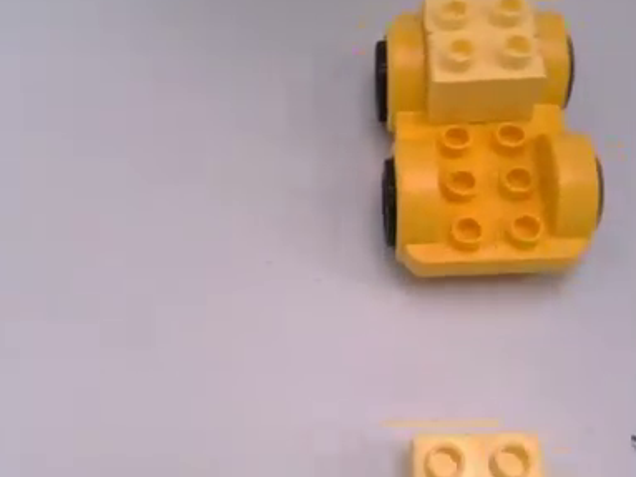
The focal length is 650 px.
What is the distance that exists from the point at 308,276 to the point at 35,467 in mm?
100

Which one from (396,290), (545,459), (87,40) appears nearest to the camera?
(545,459)

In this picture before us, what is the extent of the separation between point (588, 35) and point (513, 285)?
0.107 m

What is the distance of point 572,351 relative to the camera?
190 mm

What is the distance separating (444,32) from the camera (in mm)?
201

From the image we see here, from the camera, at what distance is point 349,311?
0.658 ft

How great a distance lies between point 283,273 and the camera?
0.684 feet

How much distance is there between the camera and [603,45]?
0.803ft

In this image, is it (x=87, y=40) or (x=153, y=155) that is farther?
(x=87, y=40)

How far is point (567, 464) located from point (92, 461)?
0.135 meters

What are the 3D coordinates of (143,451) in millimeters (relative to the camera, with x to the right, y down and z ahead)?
(-51, 62, 183)

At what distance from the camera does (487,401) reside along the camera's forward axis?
18.4 cm

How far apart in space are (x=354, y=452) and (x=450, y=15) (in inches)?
5.20

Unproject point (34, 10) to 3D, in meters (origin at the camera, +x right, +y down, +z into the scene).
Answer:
(-0.119, -0.095, 0.277)

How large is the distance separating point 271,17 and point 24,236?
0.127m

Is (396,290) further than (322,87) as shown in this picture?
No

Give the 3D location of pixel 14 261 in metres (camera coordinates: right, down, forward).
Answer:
(-0.104, 0.008, 0.218)

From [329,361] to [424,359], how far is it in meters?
0.028

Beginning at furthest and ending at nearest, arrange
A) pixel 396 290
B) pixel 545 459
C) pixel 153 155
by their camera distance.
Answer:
pixel 153 155 → pixel 396 290 → pixel 545 459

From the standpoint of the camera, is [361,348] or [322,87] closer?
[361,348]

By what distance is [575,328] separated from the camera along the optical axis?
0.193m

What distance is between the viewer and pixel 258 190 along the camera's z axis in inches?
8.85

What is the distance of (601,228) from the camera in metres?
0.209
